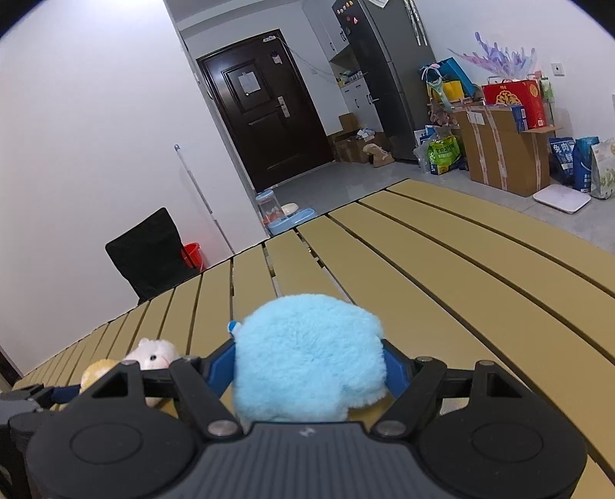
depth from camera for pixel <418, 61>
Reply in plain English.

From the viewpoint of this photo, pixel <418, 61> is 179 centimetres away.

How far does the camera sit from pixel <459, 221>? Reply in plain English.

Pixel <459, 221> is at a depth of 30 centimetres.

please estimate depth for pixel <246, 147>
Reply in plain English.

In camera coordinates, pixel <246, 147> has a depth of 345 centimetres.

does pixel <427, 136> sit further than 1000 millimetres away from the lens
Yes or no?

Yes.

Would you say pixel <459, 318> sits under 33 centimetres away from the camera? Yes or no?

Yes.

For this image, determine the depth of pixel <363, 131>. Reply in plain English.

Pixel <363, 131> sits 321 centimetres from the camera.

